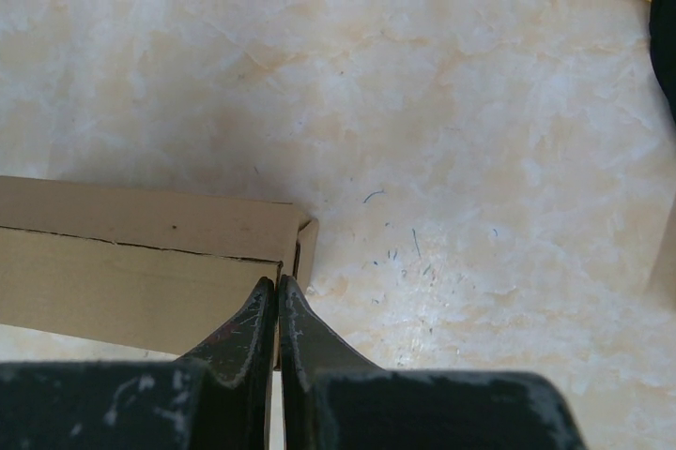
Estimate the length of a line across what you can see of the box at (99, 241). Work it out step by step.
Real size ≈ 7.4 cm
Opposite edges: (90, 339), (105, 187)
Size in pixels = √((105 − 90)² + (339 − 187)²) = 153 px
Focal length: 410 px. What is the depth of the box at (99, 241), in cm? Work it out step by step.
Depth = focal length × real size ÷ size in pixels = 410 × 7.4 ÷ 153 = 19.8 cm
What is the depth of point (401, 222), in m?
0.351
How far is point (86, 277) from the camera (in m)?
0.185
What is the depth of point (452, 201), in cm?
34.5
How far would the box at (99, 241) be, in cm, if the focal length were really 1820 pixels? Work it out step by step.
Depth = focal length × real size ÷ size in pixels = 1820 × 7.4 ÷ 153 = 88.0 cm
